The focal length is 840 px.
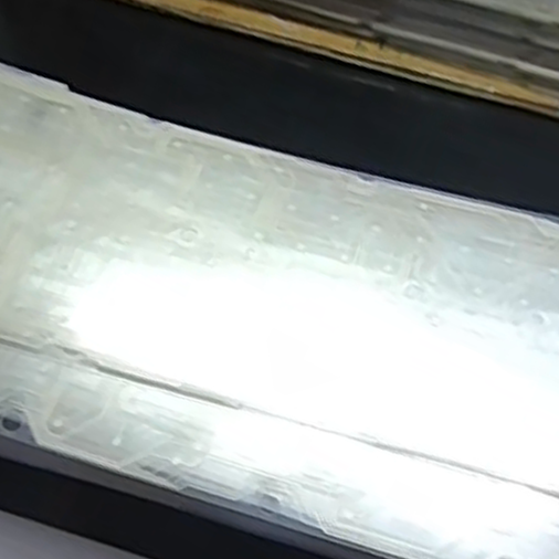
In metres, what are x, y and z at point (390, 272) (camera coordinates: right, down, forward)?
(0.046, -0.002, 0.350)

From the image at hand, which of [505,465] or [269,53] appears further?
[269,53]

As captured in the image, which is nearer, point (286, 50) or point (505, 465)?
point (505, 465)

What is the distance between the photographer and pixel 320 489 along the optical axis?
0.301m

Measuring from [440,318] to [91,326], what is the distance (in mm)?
140

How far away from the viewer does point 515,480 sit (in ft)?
1.001

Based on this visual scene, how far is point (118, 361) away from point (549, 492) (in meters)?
0.170

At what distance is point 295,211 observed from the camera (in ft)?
1.203

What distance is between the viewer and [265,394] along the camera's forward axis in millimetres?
322

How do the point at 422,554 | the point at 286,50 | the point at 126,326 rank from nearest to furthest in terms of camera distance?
the point at 422,554 < the point at 126,326 < the point at 286,50

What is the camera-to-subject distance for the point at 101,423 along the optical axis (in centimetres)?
31.4

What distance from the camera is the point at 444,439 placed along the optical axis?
31.4 cm

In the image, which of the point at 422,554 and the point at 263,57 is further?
the point at 263,57

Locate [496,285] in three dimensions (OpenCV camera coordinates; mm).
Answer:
(90, 3, 347)

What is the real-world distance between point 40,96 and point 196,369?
0.156 metres

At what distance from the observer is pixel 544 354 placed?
32.9 centimetres

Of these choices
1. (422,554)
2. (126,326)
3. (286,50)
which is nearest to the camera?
(422,554)

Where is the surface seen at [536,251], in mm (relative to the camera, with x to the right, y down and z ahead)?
(109, -11, 357)

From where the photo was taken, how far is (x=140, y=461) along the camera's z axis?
1.001 feet

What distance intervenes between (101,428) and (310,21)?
0.307m

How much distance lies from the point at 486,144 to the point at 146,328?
0.280 meters

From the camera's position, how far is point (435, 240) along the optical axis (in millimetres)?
361

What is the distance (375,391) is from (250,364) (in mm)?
50
